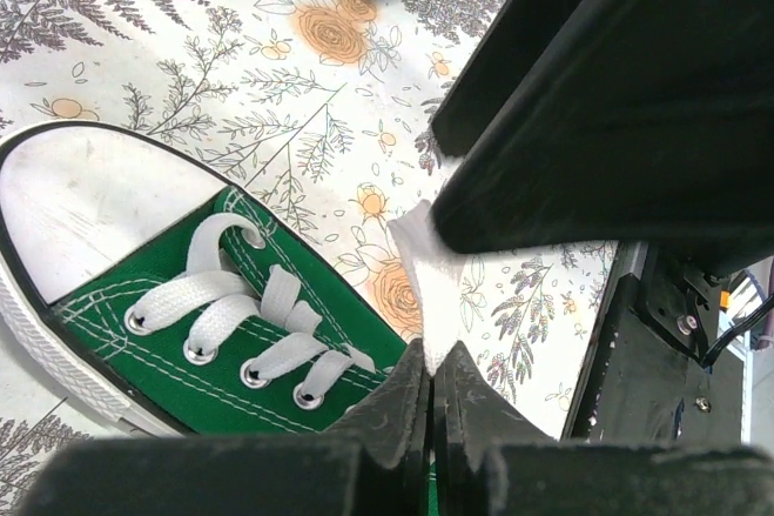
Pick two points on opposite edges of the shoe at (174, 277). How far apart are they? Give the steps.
Physical size ~ 8.6 cm
Opposite edges: (72, 392), (248, 196)
Apparent size = sqrt((248 - 72)**2 + (392 - 196)**2) = 263 px
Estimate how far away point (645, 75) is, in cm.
7.7
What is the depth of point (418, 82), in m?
0.327
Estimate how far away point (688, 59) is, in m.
0.075
